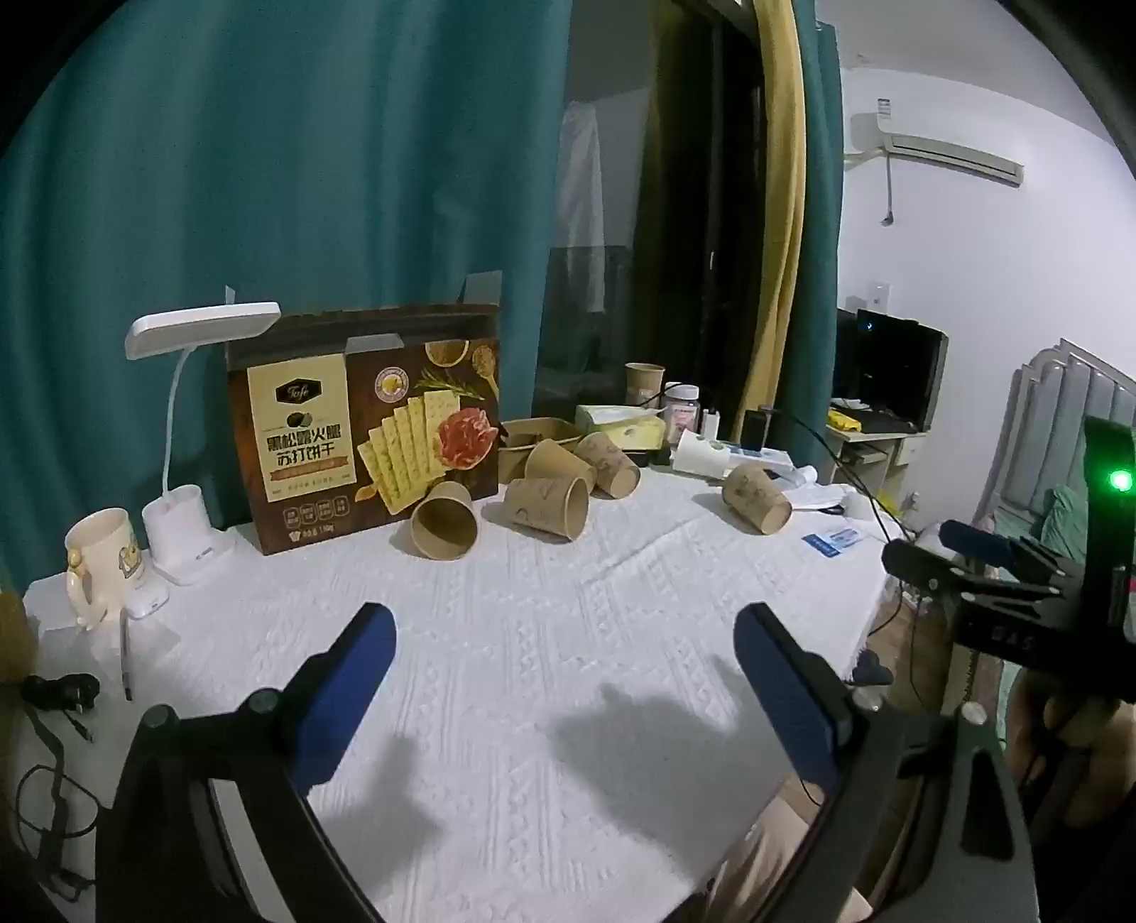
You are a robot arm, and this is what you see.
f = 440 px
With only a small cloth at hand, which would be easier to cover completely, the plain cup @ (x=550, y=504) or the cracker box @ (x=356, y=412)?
The plain cup.

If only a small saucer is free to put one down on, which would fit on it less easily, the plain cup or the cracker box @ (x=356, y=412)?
The cracker box.

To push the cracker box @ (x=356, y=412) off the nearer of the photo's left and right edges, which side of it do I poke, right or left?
Right.

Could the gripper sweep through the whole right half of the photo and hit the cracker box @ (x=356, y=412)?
No.

